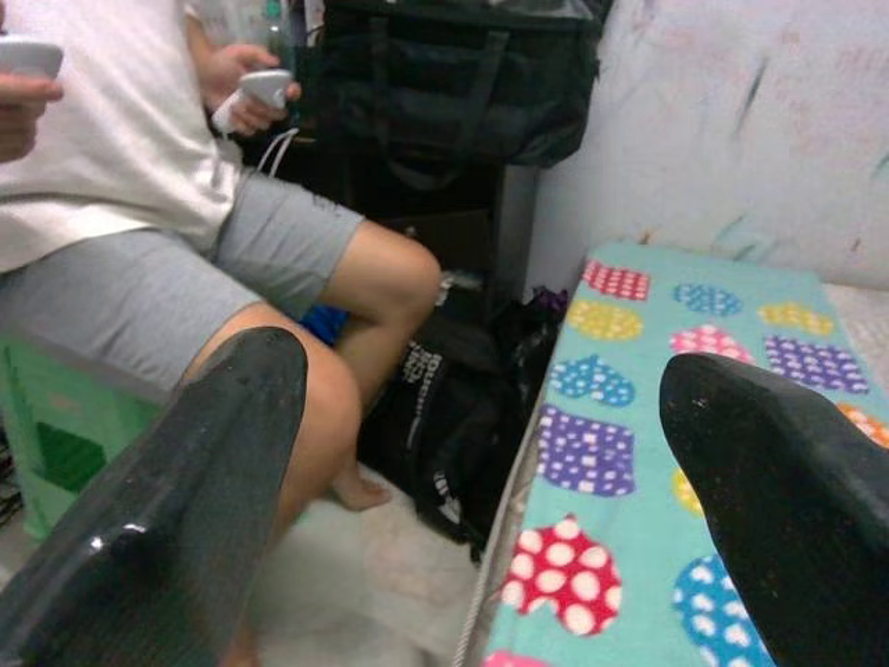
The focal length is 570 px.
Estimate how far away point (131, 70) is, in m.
0.620
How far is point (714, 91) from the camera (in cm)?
115.7
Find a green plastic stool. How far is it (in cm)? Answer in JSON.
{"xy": [70, 423], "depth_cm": 78.2}
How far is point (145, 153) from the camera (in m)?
0.638
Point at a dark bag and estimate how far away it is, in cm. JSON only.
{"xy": [454, 82], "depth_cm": 92.5}
